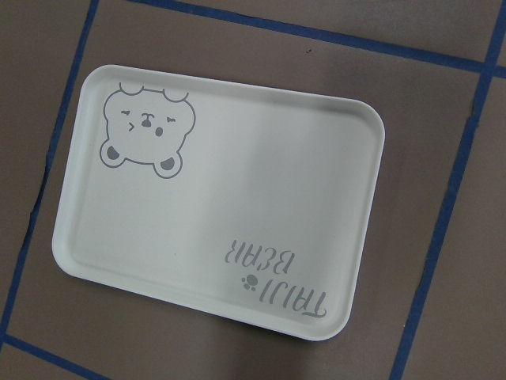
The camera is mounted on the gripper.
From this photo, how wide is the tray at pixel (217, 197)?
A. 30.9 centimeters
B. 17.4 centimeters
A.
